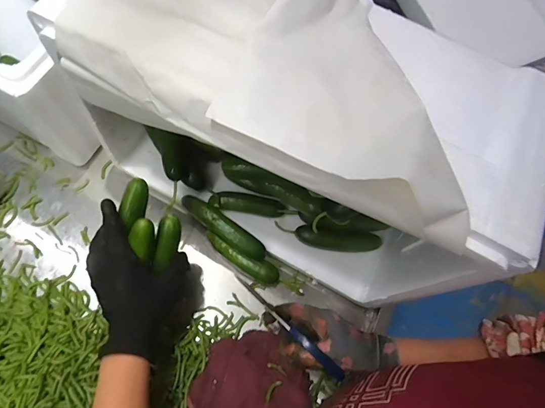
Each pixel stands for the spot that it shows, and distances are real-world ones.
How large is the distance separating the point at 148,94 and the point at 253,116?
92mm

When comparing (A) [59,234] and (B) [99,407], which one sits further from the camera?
(A) [59,234]

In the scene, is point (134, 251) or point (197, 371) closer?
point (134, 251)

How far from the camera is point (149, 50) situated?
27.8cm

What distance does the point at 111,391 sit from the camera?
0.33 metres

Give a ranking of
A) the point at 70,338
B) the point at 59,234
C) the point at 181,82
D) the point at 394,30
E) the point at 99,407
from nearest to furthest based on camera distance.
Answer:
the point at 181,82 < the point at 99,407 < the point at 394,30 < the point at 70,338 < the point at 59,234

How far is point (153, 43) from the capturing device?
0.923 ft

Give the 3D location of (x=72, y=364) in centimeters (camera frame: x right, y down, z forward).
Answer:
(-25.3, 20.3, 42.4)

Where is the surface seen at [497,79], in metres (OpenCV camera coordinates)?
(0.210, -0.117, 0.344)

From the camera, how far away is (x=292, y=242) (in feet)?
1.68

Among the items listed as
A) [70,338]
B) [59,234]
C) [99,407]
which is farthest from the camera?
[59,234]

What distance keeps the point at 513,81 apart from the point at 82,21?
0.39m

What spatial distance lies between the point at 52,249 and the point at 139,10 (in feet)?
1.24

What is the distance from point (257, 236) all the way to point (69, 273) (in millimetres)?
280

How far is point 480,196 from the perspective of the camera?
0.28 meters

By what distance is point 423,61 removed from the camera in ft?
1.19

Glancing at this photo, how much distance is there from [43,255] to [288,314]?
0.37m

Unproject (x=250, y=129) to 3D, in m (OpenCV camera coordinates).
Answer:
(-0.018, -0.057, 0.267)

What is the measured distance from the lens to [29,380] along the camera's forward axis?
1.339 ft

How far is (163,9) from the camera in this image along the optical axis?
0.30 m

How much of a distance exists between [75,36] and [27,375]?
399 mm

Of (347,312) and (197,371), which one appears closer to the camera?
(197,371)

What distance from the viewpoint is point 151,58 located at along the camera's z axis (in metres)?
0.28
